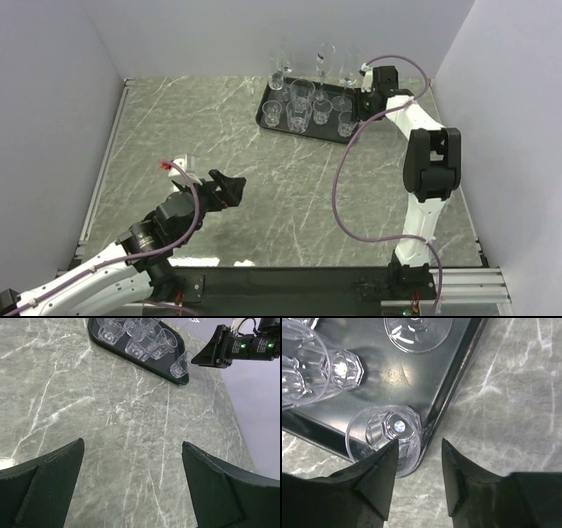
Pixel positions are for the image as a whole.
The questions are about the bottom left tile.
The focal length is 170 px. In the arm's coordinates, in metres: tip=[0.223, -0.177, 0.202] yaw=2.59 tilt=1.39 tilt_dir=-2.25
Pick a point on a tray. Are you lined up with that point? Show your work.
Tray: pixel (153, 368)
Spot straight below the gripper: (71, 475)
Gap right in the image ~ 0.160 m
Gap up in the image ~ 0.309 m
Image right, in the arm's axes = (cos(yaw), sin(yaw)) = (cos(2.59), sin(2.59)) = (-0.852, 0.524)
Image up, in the arm's axes = (-sin(yaw), cos(yaw)) = (-0.524, -0.852)
Move = gap right * image right + gap up * image up = 0.160 * (-0.852, 0.524) + 0.309 * (-0.524, -0.852) = (-0.298, -0.179) m
Target = tip + move = (0.223, -0.177) + (-0.298, -0.179) = (-0.075, -0.356) m
Distance to move = sqrt((-0.298)**2 + (-0.179)**2) = 0.348 m
Lined up (within 0.02 m)? 0.348 >= 0.02, so no
